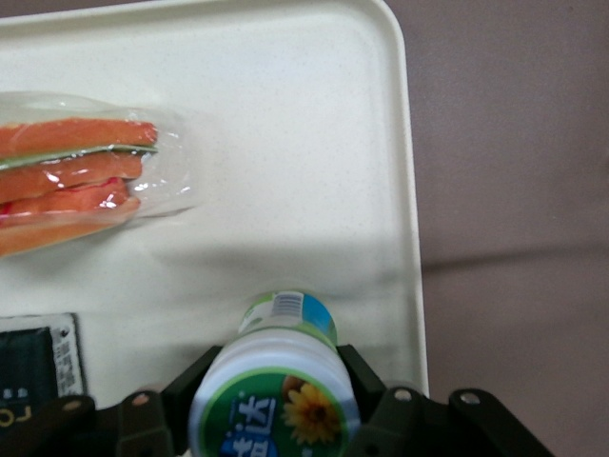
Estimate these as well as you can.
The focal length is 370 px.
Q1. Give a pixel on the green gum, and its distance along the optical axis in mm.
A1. x=278, y=380, 111mm

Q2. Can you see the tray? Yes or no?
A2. yes

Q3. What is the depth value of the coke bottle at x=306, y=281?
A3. I'd need a view that shows the coke bottle, and this one doesn't.

